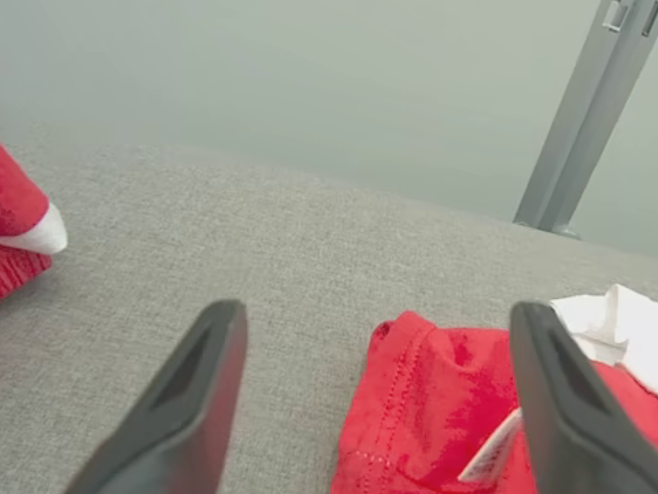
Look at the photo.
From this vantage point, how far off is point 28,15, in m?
0.721 m
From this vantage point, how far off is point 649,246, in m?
0.795 m
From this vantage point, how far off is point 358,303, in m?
0.314 m
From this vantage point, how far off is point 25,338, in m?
0.252 m
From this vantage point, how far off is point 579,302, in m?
0.339 m
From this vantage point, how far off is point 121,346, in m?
0.258 m
